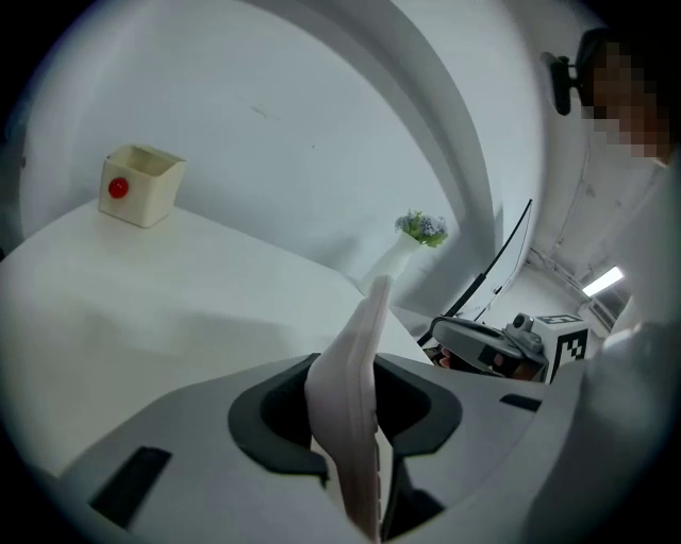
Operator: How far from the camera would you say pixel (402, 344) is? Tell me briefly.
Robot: The camera is 39.1 centimetres from pixel (402, 344).
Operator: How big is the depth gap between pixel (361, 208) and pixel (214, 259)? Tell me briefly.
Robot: The gap is 33.8 centimetres.
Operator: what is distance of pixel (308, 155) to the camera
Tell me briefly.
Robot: Somewhere near 39.6 centimetres.
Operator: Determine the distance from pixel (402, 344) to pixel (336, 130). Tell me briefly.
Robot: That's roughly 63.5 centimetres.
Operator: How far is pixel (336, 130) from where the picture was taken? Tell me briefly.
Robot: Somewhere near 37.9 centimetres.
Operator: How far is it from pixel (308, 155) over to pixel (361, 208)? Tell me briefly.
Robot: Somewhere around 25.8 centimetres.
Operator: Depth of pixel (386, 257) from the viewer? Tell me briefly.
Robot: 49.6 centimetres, roughly.
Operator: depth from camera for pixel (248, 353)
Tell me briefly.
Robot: 15.2 centimetres or so.
